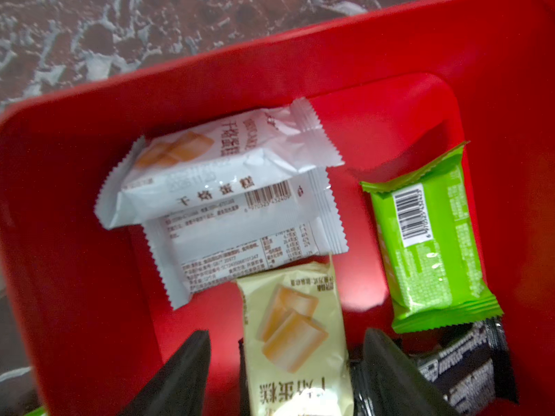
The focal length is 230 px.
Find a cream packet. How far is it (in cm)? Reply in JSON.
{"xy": [300, 381], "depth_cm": 10.0}
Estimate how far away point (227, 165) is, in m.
0.084
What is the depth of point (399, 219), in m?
0.112
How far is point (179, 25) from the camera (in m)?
0.121
